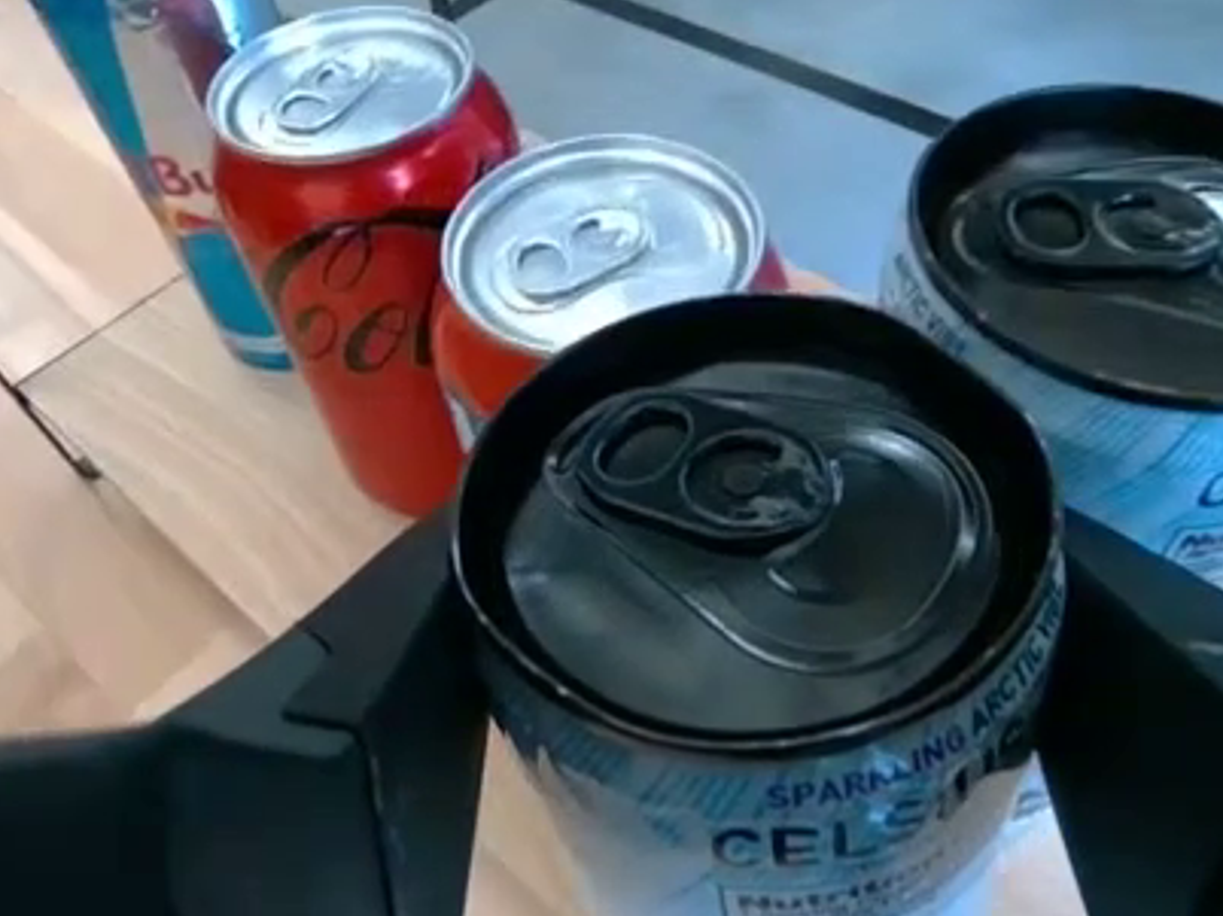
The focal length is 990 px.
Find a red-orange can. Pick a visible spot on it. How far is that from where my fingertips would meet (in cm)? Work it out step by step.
Where the fingertips would meet: at (747, 566), depth ≈ 10.9 cm
Red-orange can: at (606, 229), depth ≈ 17.0 cm
Forward = object depth - fingertip depth = 17.0 - 10.9 = 6.1 cm
Right of the fingertips ≈ -1.8 cm
Down from the fingertips ≈ -4.7 cm
Total distance = √(forward² + right² + down²) = √(6.1² + (-1.8)² + (-4.7)²) = 7.9 cm
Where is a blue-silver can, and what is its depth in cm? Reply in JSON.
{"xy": [1154, 263], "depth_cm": 11.8}
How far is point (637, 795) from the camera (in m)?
0.08
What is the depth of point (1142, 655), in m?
0.08
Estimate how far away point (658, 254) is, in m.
0.17
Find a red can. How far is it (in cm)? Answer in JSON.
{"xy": [363, 126], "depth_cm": 19.3}
